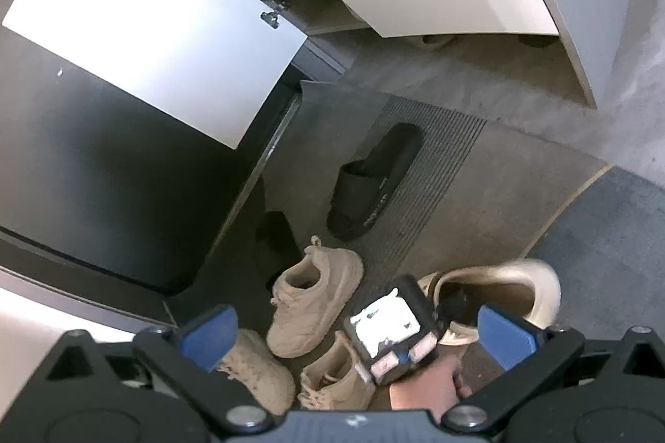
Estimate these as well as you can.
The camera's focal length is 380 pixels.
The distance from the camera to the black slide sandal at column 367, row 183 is 75 centimetres.
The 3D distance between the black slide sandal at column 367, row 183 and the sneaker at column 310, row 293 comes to 24 centimetres.
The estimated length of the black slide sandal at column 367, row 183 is 28 centimetres.
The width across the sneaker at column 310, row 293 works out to 14 centimetres.
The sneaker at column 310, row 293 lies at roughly 70 centimetres from the camera.
